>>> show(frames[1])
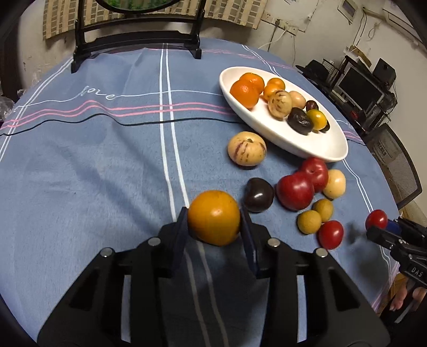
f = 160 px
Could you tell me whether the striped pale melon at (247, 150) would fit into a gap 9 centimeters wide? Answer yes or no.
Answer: Yes
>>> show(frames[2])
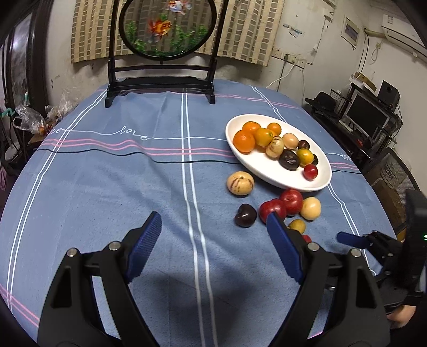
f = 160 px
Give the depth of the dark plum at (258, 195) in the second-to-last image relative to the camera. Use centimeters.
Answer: It's about 13.5 centimeters away.
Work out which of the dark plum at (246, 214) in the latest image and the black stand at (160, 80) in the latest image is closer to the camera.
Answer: the dark plum
